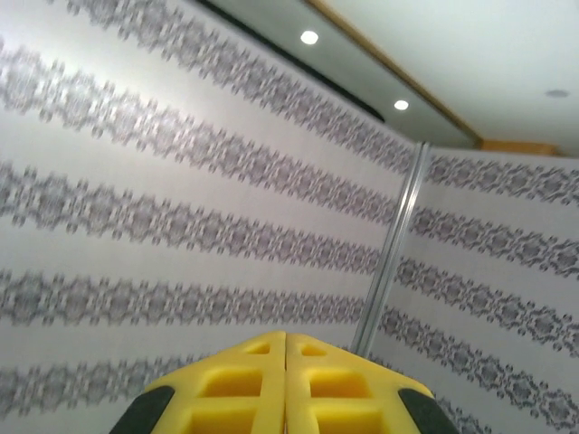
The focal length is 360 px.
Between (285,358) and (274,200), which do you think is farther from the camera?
(274,200)

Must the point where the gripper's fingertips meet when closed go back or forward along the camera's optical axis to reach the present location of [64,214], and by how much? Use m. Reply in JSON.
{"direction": "forward", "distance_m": 0.377}

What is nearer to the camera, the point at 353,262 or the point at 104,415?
the point at 104,415

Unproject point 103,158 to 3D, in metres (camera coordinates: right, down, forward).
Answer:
(-0.247, -0.084, 0.485)

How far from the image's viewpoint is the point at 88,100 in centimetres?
45.9

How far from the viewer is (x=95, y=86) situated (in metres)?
0.459

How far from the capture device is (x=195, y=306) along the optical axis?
628 mm

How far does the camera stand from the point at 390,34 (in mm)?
2378

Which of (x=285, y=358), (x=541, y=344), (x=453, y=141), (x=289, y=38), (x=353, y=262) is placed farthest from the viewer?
(x=453, y=141)

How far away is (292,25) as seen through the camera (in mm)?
2568

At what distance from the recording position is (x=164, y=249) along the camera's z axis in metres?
0.569

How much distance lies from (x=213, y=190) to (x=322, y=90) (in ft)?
0.973

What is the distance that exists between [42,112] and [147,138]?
12.9cm

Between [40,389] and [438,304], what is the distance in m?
0.781

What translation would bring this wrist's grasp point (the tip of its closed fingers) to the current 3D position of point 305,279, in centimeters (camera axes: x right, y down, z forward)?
(4.7, 9.8, 69.2)

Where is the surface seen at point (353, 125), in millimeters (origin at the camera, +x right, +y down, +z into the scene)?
(151, -205, 768)

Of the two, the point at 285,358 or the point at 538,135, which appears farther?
the point at 538,135

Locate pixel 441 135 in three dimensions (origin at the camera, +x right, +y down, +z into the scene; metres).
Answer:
(1.742, -0.933, 3.892)

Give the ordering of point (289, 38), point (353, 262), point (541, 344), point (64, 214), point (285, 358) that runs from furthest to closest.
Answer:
point (289, 38) > point (353, 262) > point (541, 344) > point (64, 214) > point (285, 358)

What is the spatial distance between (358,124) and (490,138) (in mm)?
3610

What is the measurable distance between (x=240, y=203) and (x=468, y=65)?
99.50 inches

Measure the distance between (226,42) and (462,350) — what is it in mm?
770

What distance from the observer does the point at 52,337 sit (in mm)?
495

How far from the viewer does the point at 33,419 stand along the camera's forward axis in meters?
0.504

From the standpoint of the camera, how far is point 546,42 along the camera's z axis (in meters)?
2.042

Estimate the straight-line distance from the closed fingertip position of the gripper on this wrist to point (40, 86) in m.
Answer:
0.484

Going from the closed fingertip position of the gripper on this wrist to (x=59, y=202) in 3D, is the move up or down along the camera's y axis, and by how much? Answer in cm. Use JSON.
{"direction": "up", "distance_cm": 5.7}
